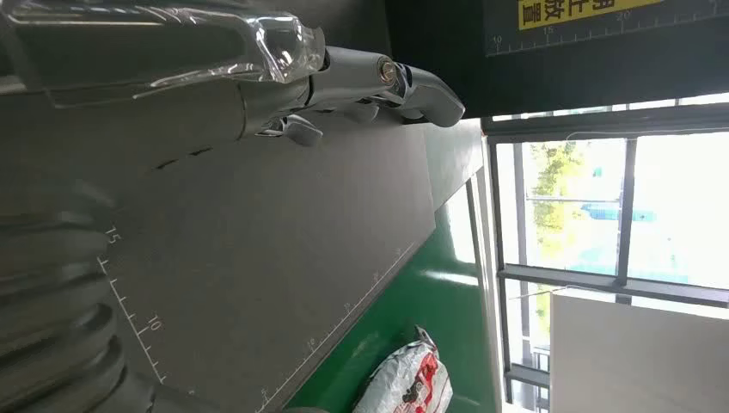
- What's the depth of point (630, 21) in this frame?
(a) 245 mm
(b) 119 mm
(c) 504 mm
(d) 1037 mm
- a
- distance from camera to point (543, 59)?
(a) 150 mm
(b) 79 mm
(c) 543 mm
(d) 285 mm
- d
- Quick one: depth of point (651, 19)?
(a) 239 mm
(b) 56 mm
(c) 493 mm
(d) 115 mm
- a
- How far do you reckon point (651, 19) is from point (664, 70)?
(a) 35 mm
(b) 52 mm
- a
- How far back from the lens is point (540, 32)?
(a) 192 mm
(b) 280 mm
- b
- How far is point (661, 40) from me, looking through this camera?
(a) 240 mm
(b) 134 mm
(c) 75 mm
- a
